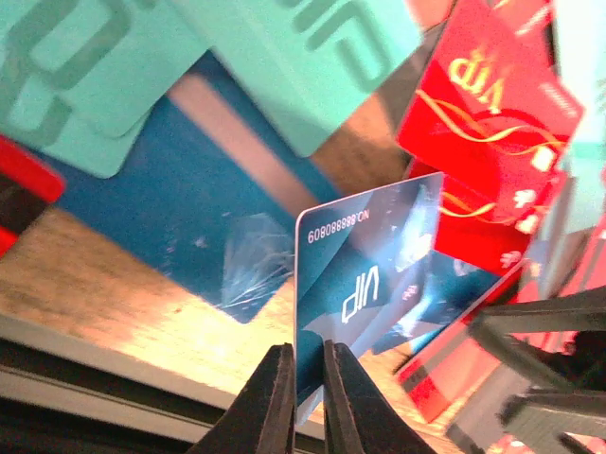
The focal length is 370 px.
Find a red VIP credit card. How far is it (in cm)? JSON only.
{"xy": [30, 186], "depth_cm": 8.3}
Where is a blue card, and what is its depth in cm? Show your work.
Location: (206, 215)
Edges: (130, 252), (268, 125)
Size in pixels = √((268 - 130)² + (252 - 125)²) = 188 px
Actual size ≈ 5.1 cm
Distance from the camera = focal length × actual size / size in pixels = 370 × 5.1 / 188 = 10.0 cm
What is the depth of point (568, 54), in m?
0.145
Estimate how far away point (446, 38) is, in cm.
11.9
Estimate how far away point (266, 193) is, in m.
0.110
